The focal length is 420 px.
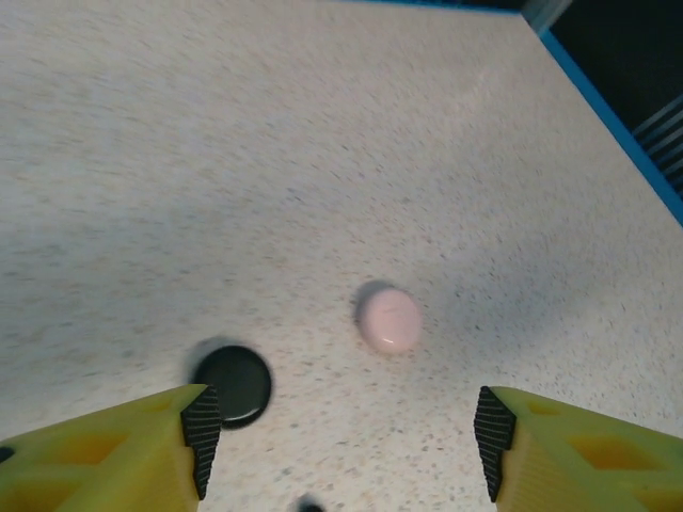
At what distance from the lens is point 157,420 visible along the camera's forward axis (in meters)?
0.074

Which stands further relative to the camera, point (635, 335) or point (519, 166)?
point (519, 166)

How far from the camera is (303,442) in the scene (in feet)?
0.849

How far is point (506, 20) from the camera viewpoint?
2.072 feet

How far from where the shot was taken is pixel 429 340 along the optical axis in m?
0.324

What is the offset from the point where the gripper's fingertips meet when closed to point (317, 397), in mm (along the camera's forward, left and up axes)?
(181, 17, -60)

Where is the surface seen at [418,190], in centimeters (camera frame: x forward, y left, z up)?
(39.6, -7.4, 6.2)

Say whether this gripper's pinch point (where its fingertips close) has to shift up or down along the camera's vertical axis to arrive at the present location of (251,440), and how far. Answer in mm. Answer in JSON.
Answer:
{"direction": "down", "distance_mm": 77}

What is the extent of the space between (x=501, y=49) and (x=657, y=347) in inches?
16.89

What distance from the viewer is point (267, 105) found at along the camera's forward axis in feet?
1.243

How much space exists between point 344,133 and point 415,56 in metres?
0.184

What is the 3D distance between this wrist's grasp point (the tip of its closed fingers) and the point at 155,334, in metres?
0.203

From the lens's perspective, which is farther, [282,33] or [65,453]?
[282,33]

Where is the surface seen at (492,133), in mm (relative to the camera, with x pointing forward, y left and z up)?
(481, -176, 141)

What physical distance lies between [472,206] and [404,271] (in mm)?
118

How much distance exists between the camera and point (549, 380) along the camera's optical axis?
34.6 cm

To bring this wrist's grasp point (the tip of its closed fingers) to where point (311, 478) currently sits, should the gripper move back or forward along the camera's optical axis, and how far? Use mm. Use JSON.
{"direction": "forward", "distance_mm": 158}

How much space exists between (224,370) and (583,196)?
0.449 metres

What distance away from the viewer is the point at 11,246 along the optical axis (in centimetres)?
25.2

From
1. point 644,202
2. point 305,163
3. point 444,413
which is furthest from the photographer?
point 644,202

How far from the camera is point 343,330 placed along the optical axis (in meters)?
0.303

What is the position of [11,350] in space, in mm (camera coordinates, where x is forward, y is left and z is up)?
(228, 183, -53)

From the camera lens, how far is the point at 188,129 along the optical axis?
337 mm

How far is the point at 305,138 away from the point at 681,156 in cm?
54.2

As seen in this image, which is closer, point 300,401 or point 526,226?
point 300,401

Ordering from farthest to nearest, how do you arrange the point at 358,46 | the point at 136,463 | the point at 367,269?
the point at 358,46
the point at 367,269
the point at 136,463

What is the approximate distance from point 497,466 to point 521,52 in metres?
0.657
